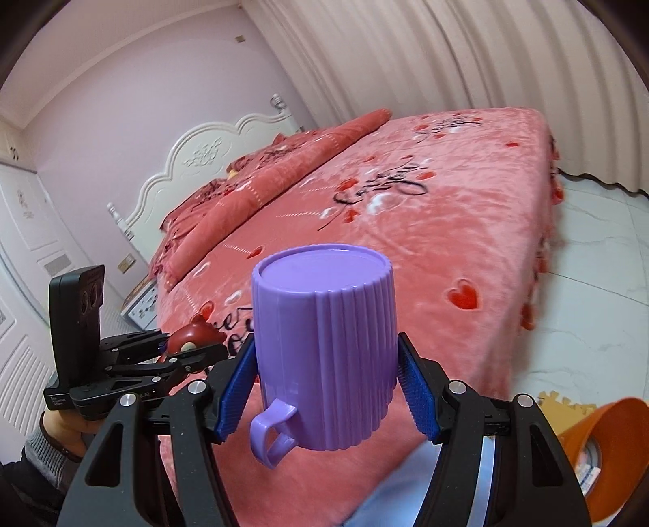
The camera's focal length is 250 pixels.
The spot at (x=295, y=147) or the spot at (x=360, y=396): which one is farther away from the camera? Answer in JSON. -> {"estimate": "spot at (x=295, y=147)"}
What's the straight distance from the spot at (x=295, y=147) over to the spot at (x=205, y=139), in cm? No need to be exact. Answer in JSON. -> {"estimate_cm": 92}
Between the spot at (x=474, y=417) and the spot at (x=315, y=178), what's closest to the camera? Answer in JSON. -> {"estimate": "spot at (x=474, y=417)"}
